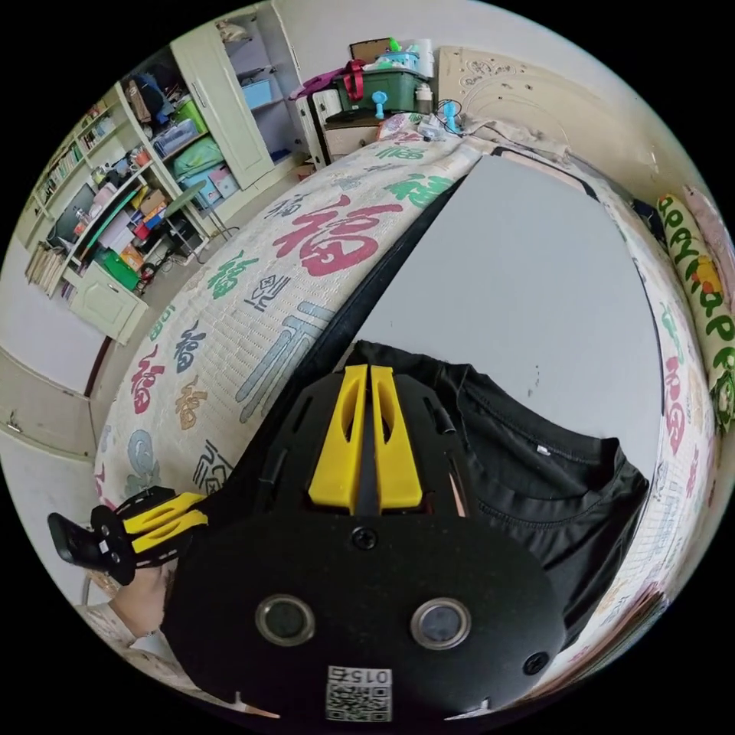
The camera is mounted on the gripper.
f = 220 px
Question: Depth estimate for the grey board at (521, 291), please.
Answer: It's 0.209 metres away.

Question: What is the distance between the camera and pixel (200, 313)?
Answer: About 0.304 metres from the camera.

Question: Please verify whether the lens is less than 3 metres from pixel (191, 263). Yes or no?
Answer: Yes

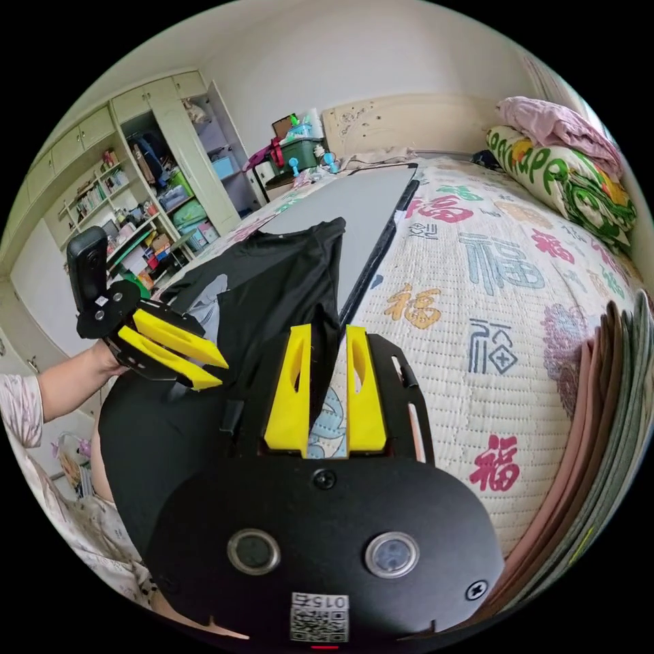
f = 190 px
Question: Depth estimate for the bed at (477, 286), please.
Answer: It's 0.247 metres away.

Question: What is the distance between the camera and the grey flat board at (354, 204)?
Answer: About 0.571 metres from the camera.

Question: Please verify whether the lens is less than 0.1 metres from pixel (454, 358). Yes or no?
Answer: No

